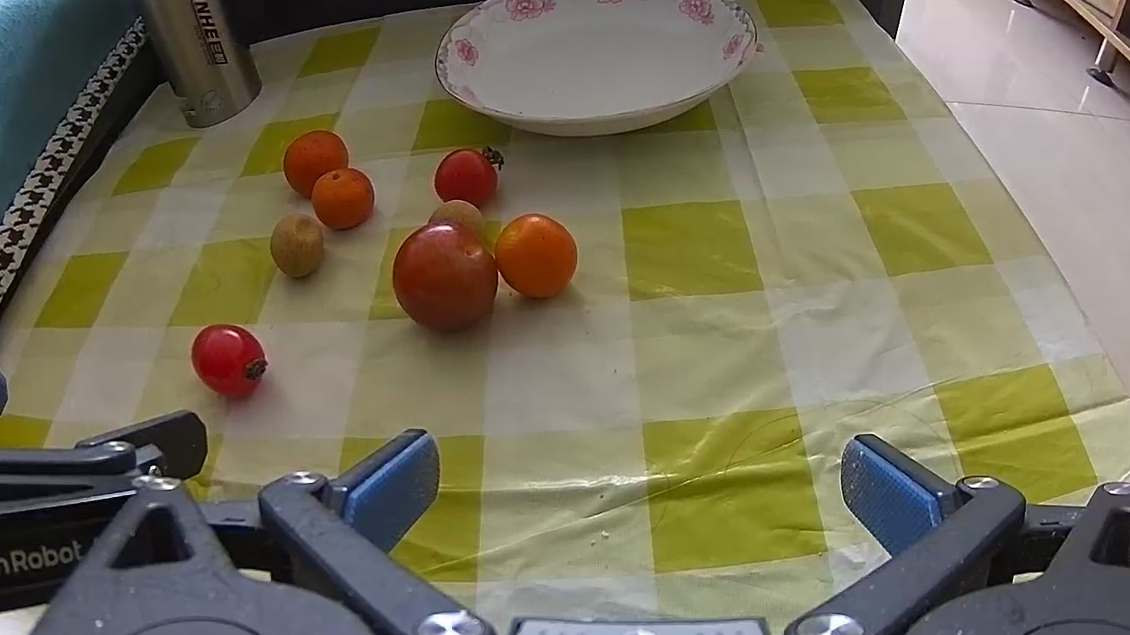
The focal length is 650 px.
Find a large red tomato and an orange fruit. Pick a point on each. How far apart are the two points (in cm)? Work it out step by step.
Large red tomato: at (444, 274), depth ≈ 23.0 cm
Orange fruit: at (535, 255), depth ≈ 24.5 cm
Difference in the image plane ≈ 3.3 cm
Depth difference = 24.5 - 23.0 = 1.5 cm
Total distance = sqrt(difference in the image plane^2 + depth difference^2) = sqrt(3.3^2 + 1.5^2) = 3.6 cm
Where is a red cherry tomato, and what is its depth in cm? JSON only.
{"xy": [227, 361], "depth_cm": 21.3}
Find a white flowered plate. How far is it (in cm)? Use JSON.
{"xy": [599, 51], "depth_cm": 37.6}
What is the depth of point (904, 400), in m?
0.220
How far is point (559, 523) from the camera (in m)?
0.197
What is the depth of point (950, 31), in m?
1.174
